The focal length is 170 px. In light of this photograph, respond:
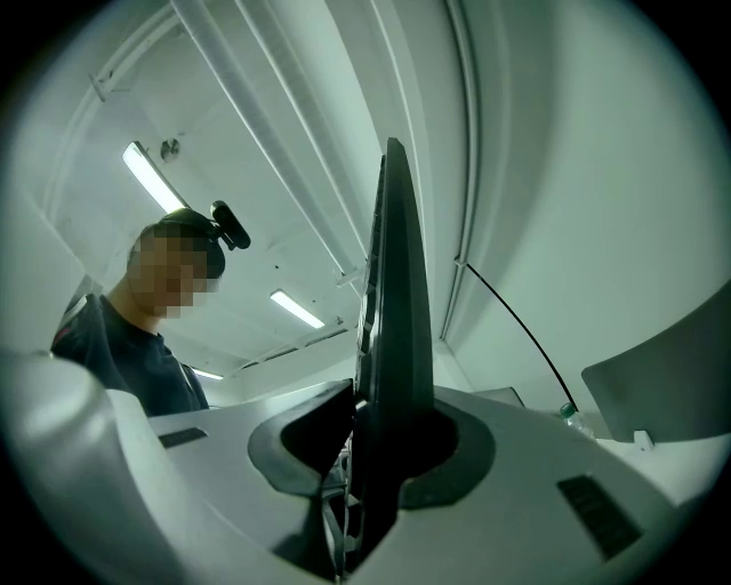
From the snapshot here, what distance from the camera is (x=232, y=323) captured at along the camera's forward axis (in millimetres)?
2524

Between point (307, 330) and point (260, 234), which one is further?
point (307, 330)

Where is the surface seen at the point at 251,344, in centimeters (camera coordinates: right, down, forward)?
(-228.6, 101.2, 304.3)

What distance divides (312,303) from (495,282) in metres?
2.602

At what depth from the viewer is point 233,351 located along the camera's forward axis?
9.808 ft

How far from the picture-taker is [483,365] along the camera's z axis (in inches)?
54.38

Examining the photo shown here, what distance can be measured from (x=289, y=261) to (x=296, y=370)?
225.9 centimetres

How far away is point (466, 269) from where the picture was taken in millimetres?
1118

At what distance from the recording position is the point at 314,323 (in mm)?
2832

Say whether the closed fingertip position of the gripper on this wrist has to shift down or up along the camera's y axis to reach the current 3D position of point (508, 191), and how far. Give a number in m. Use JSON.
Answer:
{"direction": "up", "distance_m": 0.467}

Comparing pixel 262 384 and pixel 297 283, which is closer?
pixel 297 283

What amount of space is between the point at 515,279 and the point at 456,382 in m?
1.814

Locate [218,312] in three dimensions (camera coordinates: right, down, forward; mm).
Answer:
(-2346, 291, 2268)

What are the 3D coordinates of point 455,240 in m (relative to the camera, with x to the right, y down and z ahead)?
(0.574, -0.344, 1.006)

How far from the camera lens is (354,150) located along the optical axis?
0.696 metres

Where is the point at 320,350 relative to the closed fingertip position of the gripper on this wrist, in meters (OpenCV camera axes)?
(-0.925, 1.106, 3.314)

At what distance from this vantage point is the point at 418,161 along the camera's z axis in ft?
1.998

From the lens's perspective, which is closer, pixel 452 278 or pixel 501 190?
pixel 501 190

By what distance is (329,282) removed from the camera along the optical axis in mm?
2709

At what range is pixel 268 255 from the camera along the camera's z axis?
2.051 meters

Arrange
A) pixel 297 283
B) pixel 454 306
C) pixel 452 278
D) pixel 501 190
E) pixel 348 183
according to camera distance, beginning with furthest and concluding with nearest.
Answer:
pixel 297 283, pixel 454 306, pixel 452 278, pixel 348 183, pixel 501 190

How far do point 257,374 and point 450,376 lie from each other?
379.7 centimetres

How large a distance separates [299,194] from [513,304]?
125.0cm

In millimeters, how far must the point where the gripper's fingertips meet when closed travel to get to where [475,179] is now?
960

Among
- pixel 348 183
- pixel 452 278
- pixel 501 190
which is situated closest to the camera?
pixel 501 190

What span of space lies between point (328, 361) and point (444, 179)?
3.333m

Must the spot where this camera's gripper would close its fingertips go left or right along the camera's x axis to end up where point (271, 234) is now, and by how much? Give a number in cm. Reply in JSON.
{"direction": "left", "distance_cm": 113.1}
